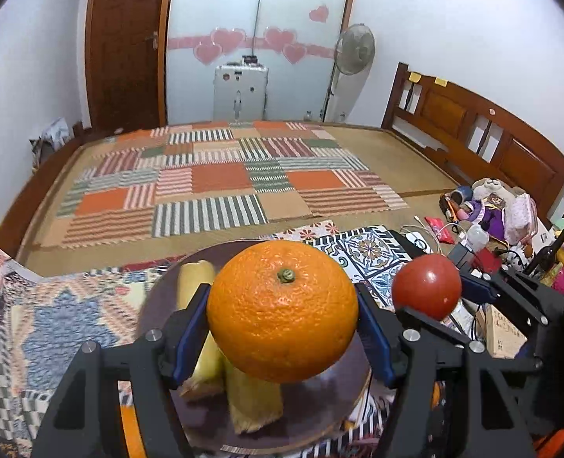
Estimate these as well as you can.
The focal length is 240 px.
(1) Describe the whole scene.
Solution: A black gripper holds a round orange fruit over a dark plate with pale yellowish pieces on it, and a round red object is off to the right. Behind them is a bed with a patchwork-patterned cover and a wooden frame. Further back are a wooden door, a fan and a frosted panel decorated with pink hearts.
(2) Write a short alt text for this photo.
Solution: A gripper holds an orange fruit above a dark plate in a bedroom with a patterned bedspread.
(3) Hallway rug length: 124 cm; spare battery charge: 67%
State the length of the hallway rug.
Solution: The hallway rug is 124 cm long.
(4) Of the surface at (102, 163) and the tomato at pixel (427, 286), which has the smaller depth?
Solution: the tomato at pixel (427, 286)
(5) The surface at (386, 151) is how far from the camera?
Solution: 114.2cm
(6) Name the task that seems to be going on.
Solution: Picking up or placing an orange fruit
(7) I need the depth offset of the surface at (384, 162) relative to the dark round plate at pixel (322, 411), please.
Solution: 88.1cm
(8) depth check: the surface at (373, 307) vs the surface at (282, 83), which is farther
Solution: the surface at (282, 83)
